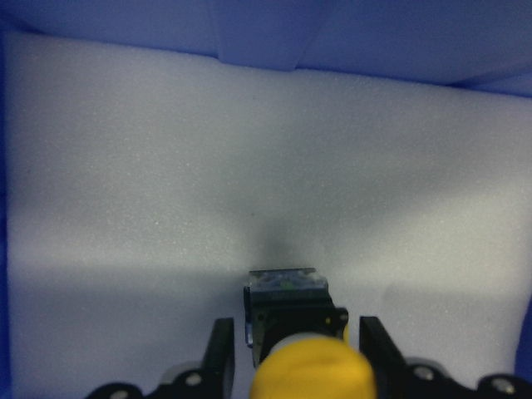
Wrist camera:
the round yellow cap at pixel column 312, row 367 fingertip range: 51 millimetres
